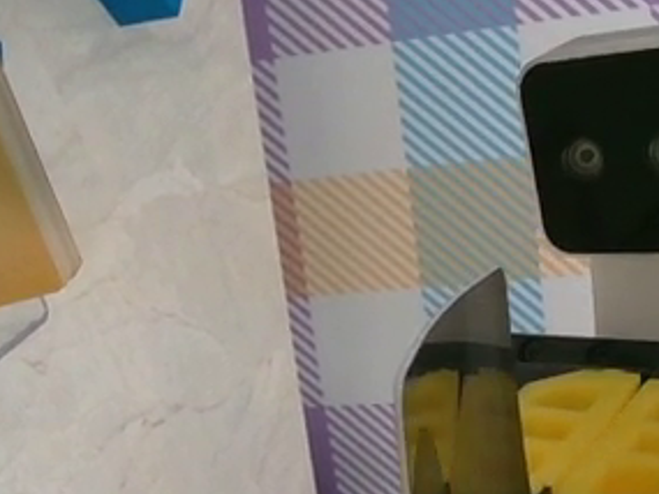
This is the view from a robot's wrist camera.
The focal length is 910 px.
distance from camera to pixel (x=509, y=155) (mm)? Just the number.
632
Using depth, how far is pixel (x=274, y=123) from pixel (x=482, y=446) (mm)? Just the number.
590
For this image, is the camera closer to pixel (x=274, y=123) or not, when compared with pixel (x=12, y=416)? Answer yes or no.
no
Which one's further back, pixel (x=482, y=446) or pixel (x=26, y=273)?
pixel (x=26, y=273)
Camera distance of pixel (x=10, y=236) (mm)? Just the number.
246
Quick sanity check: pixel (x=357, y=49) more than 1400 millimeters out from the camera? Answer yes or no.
no
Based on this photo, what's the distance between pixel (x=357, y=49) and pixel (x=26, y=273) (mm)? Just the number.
437
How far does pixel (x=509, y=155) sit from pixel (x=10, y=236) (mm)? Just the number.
443
